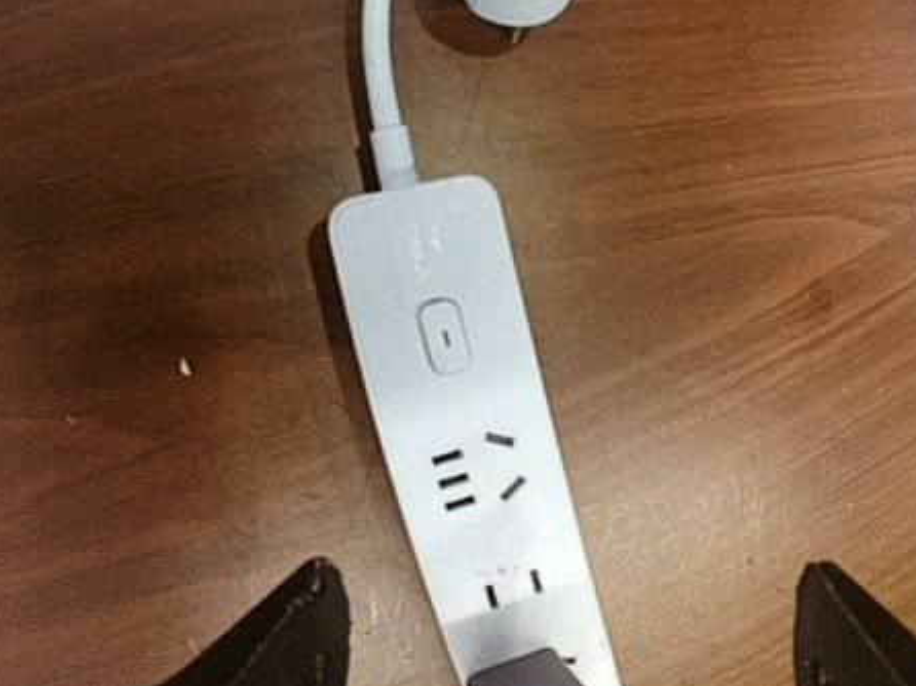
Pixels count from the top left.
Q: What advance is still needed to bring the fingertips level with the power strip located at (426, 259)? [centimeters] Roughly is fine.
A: 9 cm
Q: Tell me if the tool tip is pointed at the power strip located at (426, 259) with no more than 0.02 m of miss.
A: no
